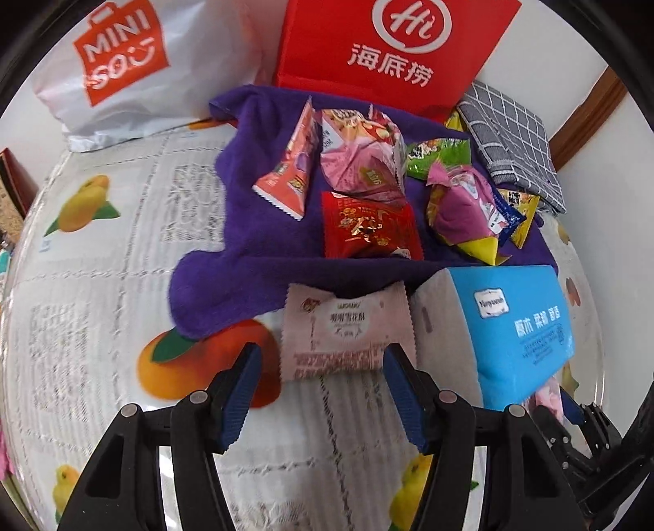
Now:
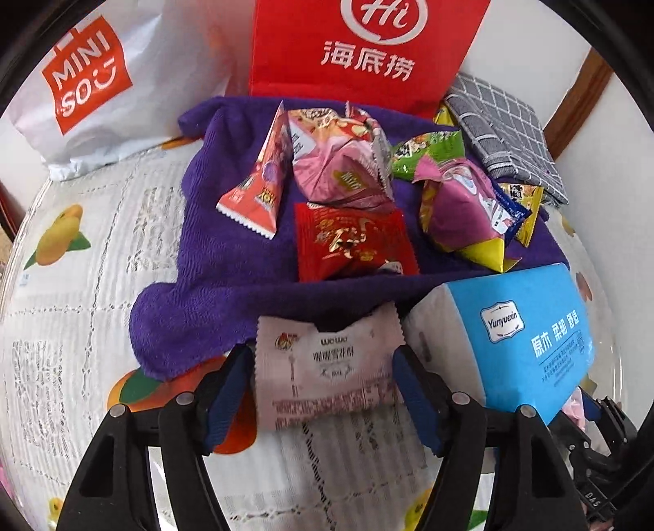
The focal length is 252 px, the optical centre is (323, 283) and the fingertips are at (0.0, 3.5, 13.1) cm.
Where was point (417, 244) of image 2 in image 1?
[424, 236]
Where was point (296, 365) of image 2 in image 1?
[316, 324]
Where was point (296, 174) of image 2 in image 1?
[323, 165]
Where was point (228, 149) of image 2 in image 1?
[259, 135]
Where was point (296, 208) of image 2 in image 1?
[322, 195]
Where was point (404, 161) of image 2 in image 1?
[416, 162]
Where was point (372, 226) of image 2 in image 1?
[388, 217]
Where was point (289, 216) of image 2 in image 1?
[315, 202]
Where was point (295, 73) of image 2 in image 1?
[322, 70]
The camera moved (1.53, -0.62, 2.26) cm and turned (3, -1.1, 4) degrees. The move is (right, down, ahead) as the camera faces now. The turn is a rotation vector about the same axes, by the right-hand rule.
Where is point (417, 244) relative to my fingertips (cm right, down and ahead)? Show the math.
In image 1: (424, 236)
Lens distortion: small
With the camera's turn undone = (424, 236) rotated by (-3, 1.1, -4) degrees = (426, 242)
Shift in x = 426 - 417 = 9 px, too small to triangulate
Depth by eye ≈ 16.0 cm
Right of the camera ≈ 6.4 cm
Down from the camera ≈ -2.6 cm
Offset = (right, down, depth) - fingertips = (6.4, -2.6, 16.0) - (0.0, 3.5, 13.1) = (6.4, -6.1, 2.9) cm
Between the fingers? no
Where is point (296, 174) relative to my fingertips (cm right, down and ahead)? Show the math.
In image 1: (323, 165)
Lens distortion: too large to triangulate
Depth by eye ≈ 15.0 cm
Right of the camera ≈ -1.7 cm
Down from the camera ≈ -7.1 cm
Offset = (right, down, depth) - fingertips = (-1.7, -7.1, 15.0) - (0.0, 3.5, 13.1) = (-1.7, -10.6, 1.9) cm
Between the fingers? no
